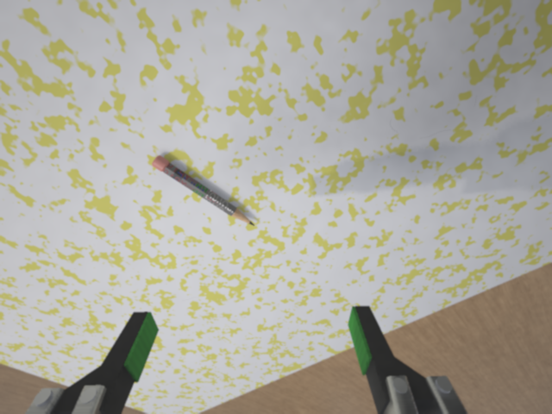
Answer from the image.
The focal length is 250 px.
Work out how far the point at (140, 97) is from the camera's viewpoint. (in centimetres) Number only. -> 16
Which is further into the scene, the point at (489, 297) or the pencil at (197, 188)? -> point at (489, 297)
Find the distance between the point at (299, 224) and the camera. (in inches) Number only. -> 8
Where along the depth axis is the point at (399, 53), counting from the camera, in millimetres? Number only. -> 145
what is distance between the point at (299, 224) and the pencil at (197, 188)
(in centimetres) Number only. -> 9
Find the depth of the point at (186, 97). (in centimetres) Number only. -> 16
